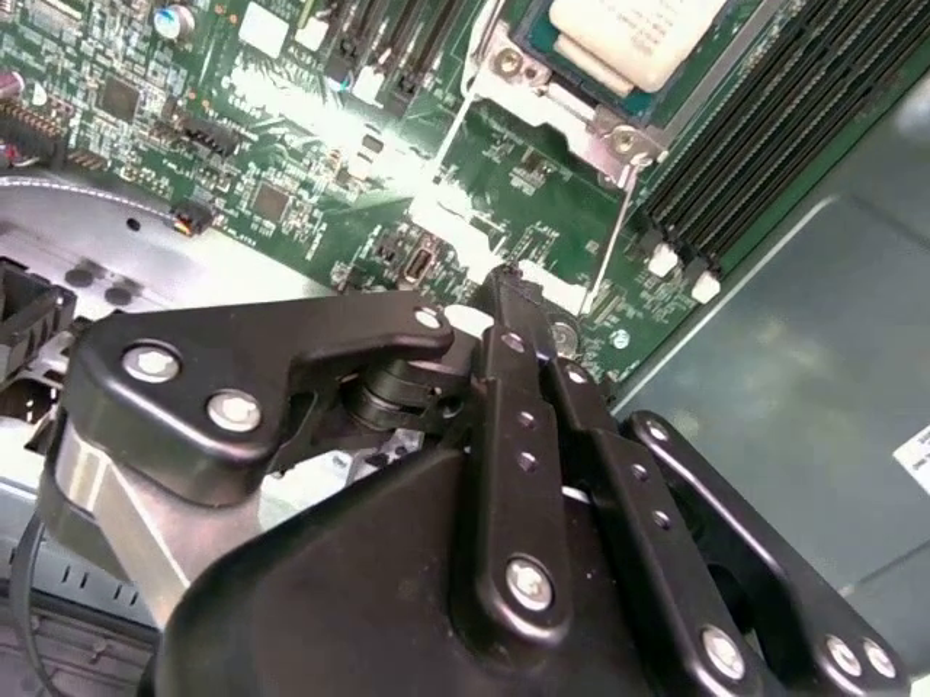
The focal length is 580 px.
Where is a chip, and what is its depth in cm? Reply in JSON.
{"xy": [118, 98], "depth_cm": 19.5}
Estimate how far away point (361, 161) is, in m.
0.203
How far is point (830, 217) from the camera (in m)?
0.191
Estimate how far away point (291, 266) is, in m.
0.228
